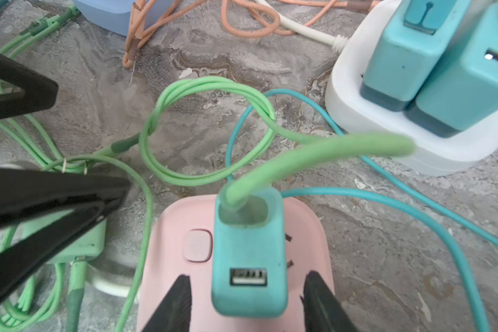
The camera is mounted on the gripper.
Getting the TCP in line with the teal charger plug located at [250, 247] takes 0.4 centimetres to the right and 2.0 centimetres up.
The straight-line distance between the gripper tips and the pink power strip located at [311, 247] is 4.8 centimetres.
